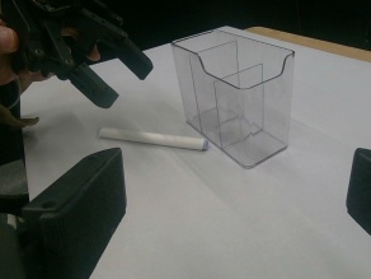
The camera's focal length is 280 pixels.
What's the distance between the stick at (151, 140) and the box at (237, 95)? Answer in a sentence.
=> My estimate is 13.3cm.
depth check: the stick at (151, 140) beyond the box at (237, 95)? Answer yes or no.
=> Yes.
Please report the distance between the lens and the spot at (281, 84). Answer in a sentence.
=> That's 23.7cm.
